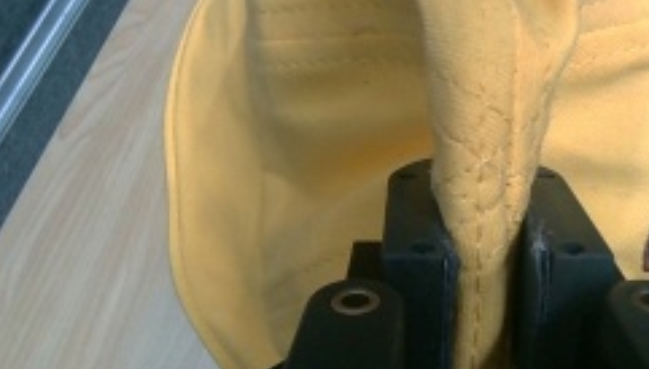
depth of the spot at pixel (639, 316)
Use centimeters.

Along the camera's viewing axis, the spot at pixel (639, 316) is 6.4 cm out.

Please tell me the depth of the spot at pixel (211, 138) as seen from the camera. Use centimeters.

The spot at pixel (211, 138) appears at a camera distance of 20.3 cm.

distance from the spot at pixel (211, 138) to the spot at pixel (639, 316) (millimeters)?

A straight line from the spot at pixel (211, 138) to the spot at pixel (639, 316) would be 160 mm long.

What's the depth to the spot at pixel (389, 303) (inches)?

The spot at pixel (389, 303) appears at a camera distance of 2.9 in.

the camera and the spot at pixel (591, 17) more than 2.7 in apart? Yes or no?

Yes

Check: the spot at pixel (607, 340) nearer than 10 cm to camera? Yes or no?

Yes

